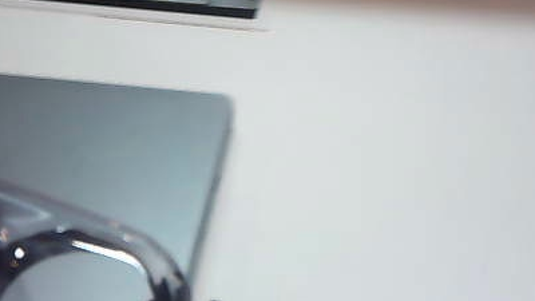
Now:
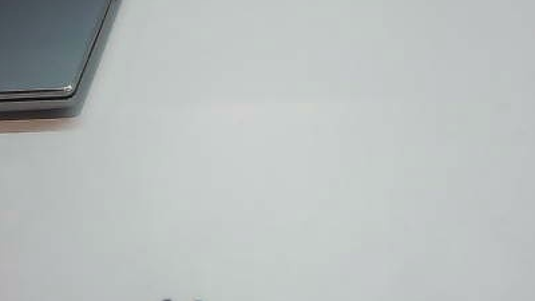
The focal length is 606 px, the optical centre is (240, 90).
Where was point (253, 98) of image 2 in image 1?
out of view
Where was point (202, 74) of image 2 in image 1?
out of view
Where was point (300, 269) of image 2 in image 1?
out of view
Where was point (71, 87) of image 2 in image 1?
out of view
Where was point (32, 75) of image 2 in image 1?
out of view
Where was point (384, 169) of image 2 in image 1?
out of view
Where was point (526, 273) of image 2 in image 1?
out of view
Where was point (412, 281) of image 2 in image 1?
out of view
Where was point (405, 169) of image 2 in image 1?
out of view
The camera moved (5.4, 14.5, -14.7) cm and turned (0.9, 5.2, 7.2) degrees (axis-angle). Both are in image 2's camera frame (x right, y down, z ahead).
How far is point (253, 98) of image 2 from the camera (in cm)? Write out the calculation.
Match in image 1: out of view, so can't triangulate
Estimated depth ≈ 35.0 cm
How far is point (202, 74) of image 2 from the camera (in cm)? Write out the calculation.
Match in image 1: out of view, so can't triangulate
Estimated depth ≈ 37.3 cm
